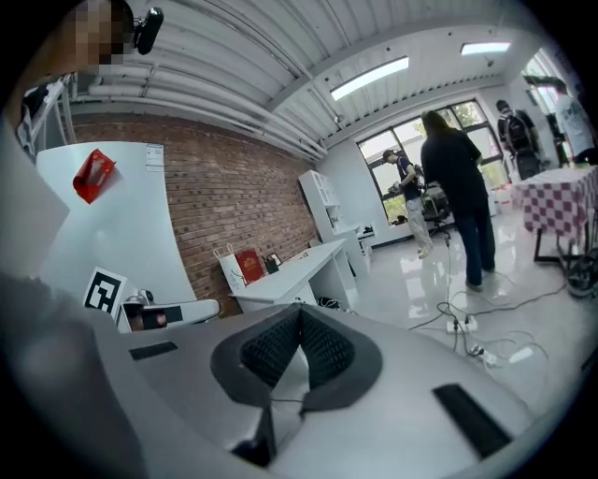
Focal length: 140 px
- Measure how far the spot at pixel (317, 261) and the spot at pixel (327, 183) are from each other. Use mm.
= 2109
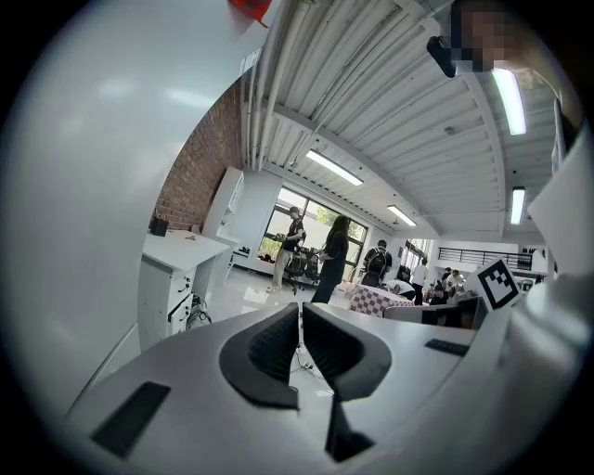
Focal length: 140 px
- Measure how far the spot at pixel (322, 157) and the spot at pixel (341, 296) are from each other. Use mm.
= 3494
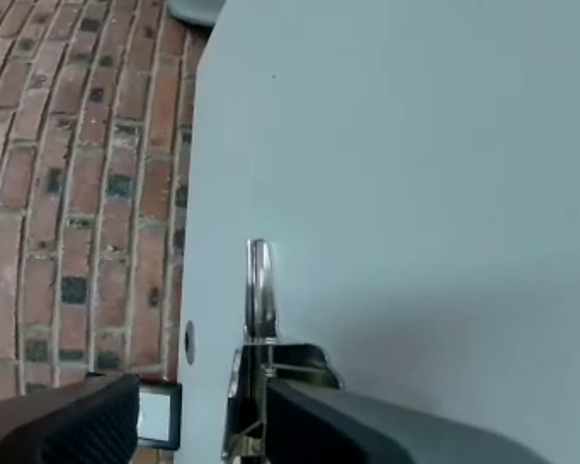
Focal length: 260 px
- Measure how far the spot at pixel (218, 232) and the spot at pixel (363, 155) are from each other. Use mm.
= 173
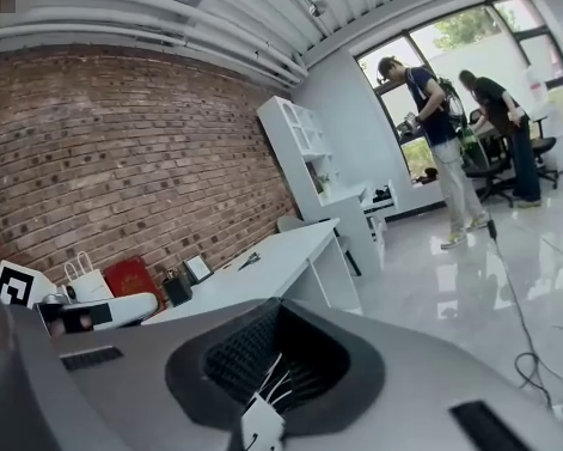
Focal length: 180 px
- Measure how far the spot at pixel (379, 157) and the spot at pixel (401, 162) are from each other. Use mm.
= 300
